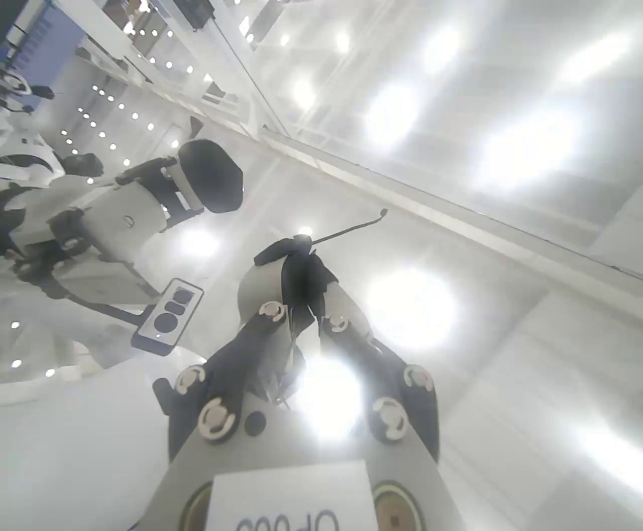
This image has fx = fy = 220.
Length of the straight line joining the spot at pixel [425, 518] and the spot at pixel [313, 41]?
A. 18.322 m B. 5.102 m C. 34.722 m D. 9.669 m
B
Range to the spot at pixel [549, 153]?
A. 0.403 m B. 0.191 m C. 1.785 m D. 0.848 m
C
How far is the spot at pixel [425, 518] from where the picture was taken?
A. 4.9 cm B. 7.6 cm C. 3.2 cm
A
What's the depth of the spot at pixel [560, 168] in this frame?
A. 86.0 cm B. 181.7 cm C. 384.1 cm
B
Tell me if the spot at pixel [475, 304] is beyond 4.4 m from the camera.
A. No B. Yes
A
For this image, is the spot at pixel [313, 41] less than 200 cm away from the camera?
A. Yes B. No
B
